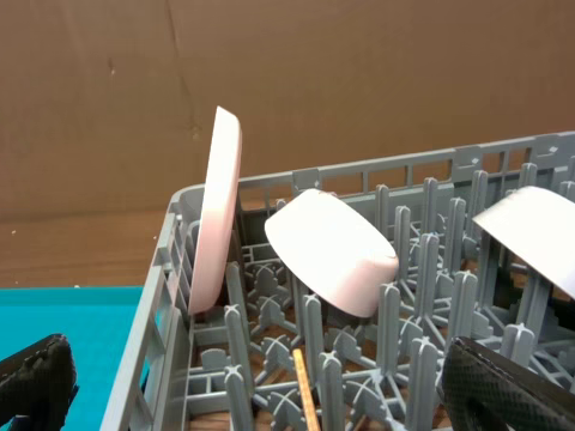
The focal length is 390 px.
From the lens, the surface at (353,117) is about 22.9 inches away.
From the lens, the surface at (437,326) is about 13.7 inches away.
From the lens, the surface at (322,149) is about 23.7 inches away.
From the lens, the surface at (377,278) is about 11.7 inches away.
